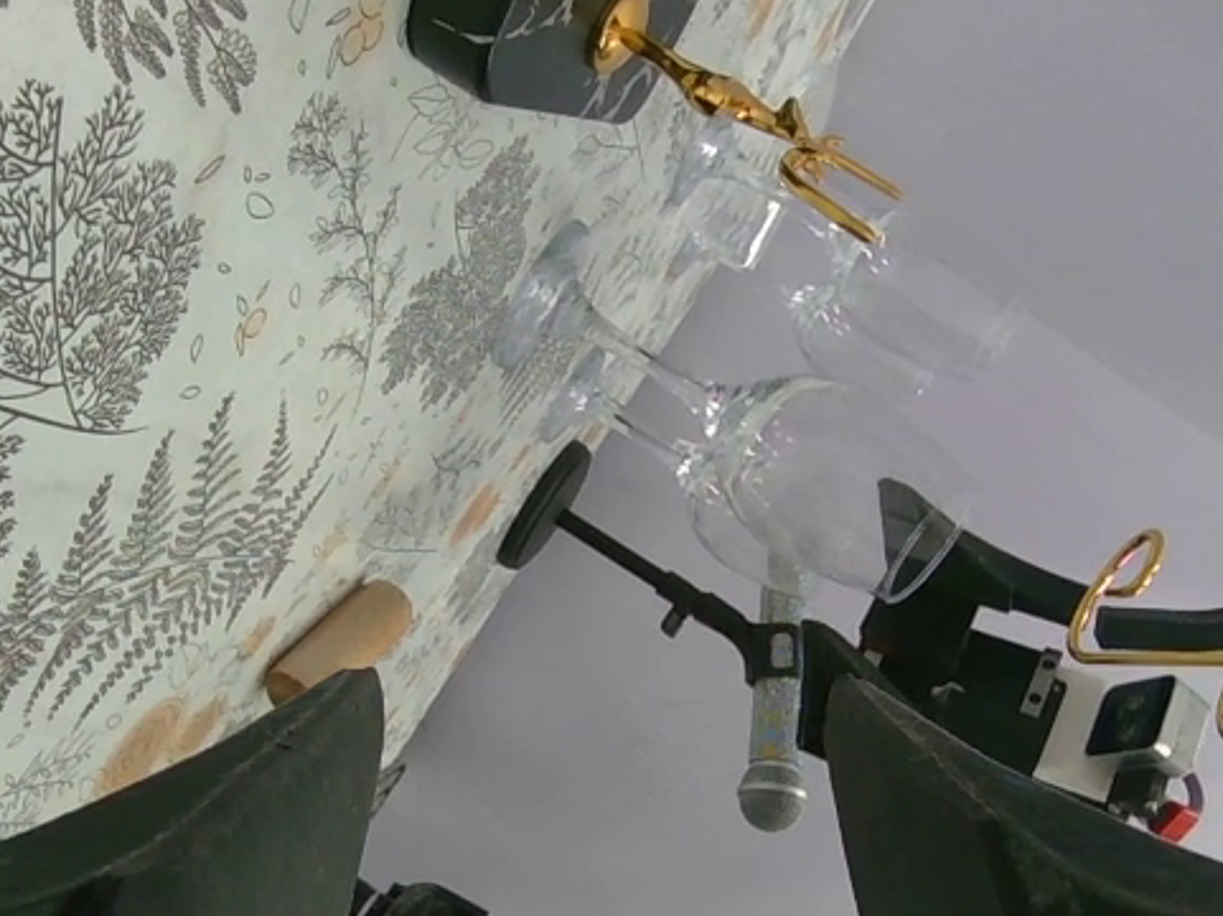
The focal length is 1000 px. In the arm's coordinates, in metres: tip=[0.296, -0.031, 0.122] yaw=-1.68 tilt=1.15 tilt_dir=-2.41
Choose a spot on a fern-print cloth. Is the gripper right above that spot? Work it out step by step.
Fern-print cloth: at (171, 250)
Where the gripper would land: (2, 330)
Error right in the picture ≈ 0.026 m
Error up in the picture ≈ -0.026 m (measured parallel to the ground, though from here the point appears above the landing spot)
Picture right, in the arm's axes = (cos(yaw), sin(yaw)) = (cos(-1.68), sin(-1.68)) = (-0.109, -0.994)
Picture up, in the arm's axes = (-sin(yaw), cos(yaw)) = (0.994, -0.109)
Move = error right × picture right + error up × picture up = 0.026 × (-0.109, -0.994) + (-0.026) × (0.994, -0.109) = (-0.029, -0.023) m
New position = tip + move = (0.296, -0.031) + (-0.029, -0.023) = (0.267, -0.054) m
Distance to move = √((-0.029)² + (-0.023)²) = 0.037 m
Lined up (within 0.02 m)? 0.037 ≥ 0.02, so no
